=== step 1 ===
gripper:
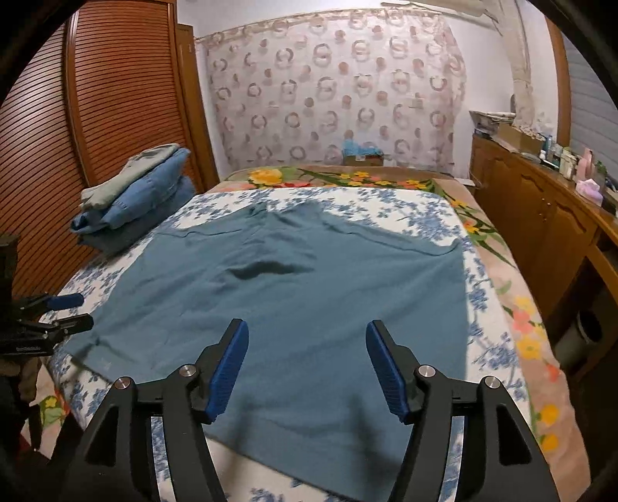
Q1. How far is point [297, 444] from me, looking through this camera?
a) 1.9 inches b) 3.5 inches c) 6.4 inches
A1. c

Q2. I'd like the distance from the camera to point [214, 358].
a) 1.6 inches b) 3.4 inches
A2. b

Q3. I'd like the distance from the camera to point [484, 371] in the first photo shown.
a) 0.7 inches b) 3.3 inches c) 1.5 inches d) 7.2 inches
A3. d

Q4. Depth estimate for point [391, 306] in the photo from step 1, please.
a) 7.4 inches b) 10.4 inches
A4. b

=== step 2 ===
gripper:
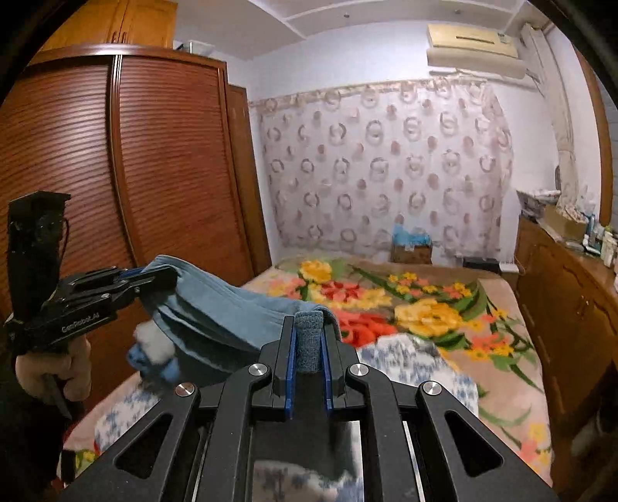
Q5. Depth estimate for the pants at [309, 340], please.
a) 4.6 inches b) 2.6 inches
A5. a

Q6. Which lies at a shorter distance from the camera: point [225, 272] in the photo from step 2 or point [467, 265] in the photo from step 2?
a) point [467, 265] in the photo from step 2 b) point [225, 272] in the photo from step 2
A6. b

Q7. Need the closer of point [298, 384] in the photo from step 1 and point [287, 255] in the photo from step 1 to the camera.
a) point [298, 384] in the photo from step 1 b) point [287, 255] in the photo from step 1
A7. a

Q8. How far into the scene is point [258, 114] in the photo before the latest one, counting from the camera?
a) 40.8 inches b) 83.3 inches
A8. b

